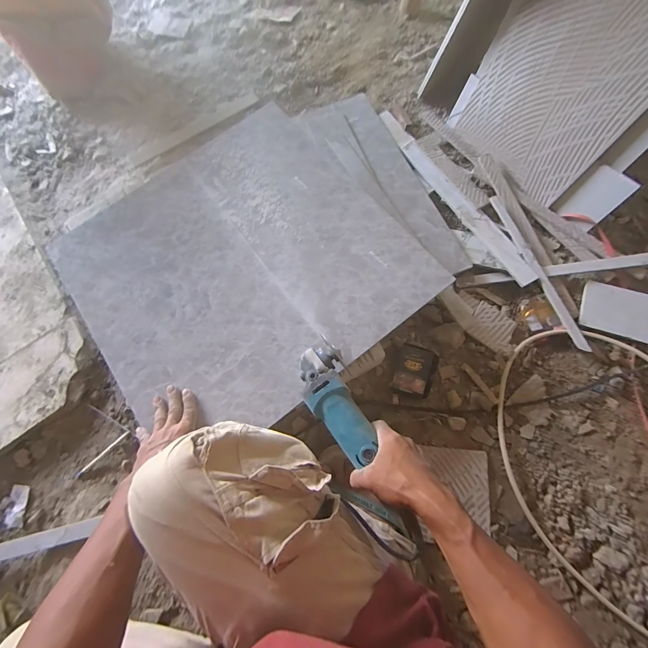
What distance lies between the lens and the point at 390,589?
0.354 metres

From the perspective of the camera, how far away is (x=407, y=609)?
34.2 cm

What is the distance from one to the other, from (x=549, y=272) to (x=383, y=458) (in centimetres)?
56.4

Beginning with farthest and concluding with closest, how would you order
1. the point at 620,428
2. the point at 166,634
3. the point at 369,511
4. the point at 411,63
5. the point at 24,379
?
the point at 411,63
the point at 24,379
the point at 620,428
the point at 369,511
the point at 166,634

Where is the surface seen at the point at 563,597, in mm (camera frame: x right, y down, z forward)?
(399, 455, 531)

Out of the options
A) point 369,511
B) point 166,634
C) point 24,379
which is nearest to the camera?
point 166,634

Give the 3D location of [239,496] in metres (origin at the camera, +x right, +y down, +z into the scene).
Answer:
(-0.083, 0.168, 0.313)

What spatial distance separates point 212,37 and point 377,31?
1.779 ft

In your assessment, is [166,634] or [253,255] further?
[253,255]

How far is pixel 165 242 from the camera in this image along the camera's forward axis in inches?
26.24

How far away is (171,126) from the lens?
92.5 centimetres

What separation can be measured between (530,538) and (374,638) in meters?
0.405

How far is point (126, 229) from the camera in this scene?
67.3cm

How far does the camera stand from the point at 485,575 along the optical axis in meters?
0.316

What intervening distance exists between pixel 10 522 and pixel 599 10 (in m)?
1.435

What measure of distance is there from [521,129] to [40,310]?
116.6cm

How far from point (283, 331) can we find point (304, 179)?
13.10 inches

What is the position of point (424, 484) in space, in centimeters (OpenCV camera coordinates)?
(12.1, 19.2, 38.2)

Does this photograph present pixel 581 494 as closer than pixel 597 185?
Yes

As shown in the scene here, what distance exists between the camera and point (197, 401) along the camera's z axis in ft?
1.824

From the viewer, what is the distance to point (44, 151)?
91.9 centimetres

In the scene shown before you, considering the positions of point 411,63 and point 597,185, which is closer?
point 597,185

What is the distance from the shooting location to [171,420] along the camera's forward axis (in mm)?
517
